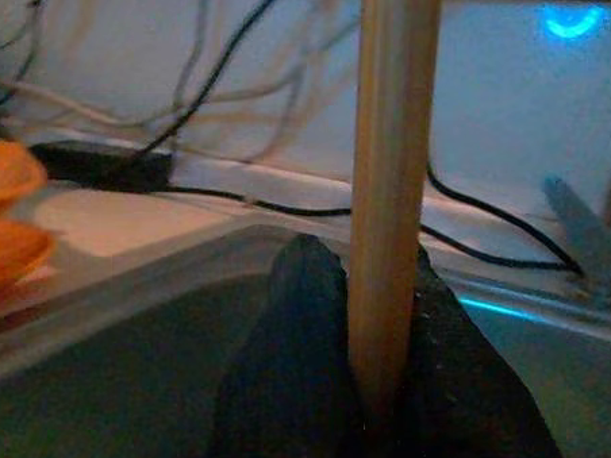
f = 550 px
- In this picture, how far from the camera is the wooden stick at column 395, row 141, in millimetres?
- 61 millimetres.
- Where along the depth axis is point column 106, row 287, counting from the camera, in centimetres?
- 30 centimetres.
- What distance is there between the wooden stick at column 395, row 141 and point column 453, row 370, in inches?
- 1 inch.
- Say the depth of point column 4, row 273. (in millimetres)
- 277 millimetres.
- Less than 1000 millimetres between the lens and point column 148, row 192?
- Yes.
